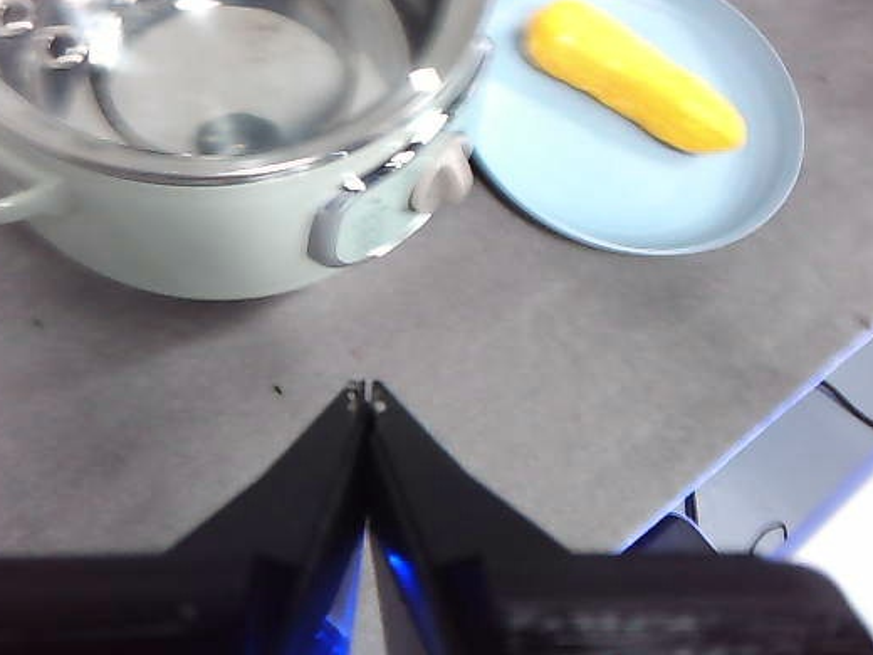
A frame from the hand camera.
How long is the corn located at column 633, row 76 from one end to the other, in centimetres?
about 13.9 centimetres
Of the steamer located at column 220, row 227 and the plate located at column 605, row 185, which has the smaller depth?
the steamer
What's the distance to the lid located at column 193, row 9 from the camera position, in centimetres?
about 41.2 centimetres
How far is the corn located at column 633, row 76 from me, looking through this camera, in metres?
about 0.424 metres
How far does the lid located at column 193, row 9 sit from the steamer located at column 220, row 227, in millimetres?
about 174 millimetres
